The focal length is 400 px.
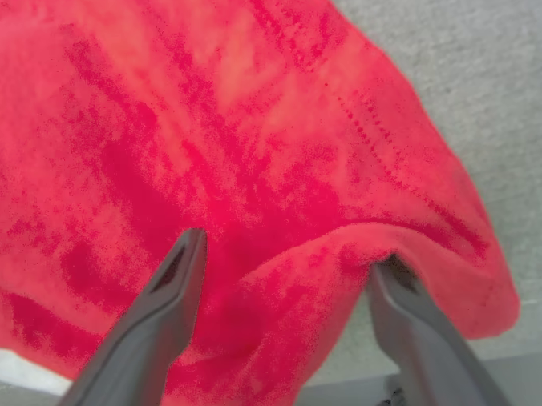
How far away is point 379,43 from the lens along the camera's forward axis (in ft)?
0.366

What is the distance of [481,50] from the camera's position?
10.5cm

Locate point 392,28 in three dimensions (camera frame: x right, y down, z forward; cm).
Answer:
(3.4, -4.8, 11.0)

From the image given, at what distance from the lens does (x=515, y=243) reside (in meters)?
0.111

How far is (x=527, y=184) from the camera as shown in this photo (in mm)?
108

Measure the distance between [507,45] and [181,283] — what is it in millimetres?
102

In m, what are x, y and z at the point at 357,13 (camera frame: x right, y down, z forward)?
(0.025, -0.054, 0.112)

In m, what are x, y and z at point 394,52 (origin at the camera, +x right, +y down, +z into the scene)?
(0.035, -0.042, 0.111)

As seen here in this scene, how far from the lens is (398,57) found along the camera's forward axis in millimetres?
111

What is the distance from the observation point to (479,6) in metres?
0.103

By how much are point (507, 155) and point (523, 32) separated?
32mm

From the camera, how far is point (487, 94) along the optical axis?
107 mm

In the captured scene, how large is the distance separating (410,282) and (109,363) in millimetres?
62

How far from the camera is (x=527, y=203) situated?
109mm

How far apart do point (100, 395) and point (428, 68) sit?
109 mm

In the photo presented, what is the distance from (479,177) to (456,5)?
0.153ft

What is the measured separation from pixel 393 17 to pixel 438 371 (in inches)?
3.59

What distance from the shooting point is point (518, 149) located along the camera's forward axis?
0.108m
